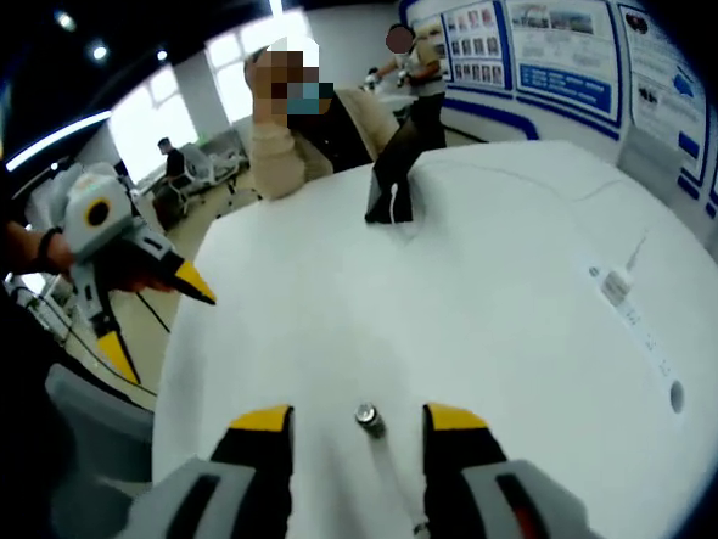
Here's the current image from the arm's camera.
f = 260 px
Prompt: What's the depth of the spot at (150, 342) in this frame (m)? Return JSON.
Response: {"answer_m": 1.412}

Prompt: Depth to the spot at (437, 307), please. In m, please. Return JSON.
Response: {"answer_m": 0.249}

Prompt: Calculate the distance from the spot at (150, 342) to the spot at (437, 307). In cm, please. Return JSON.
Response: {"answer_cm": 210.0}

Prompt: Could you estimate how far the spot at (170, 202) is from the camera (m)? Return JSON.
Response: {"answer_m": 2.851}

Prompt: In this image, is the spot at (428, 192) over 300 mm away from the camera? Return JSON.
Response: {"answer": true}

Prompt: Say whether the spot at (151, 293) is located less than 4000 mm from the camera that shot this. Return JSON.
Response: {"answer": true}

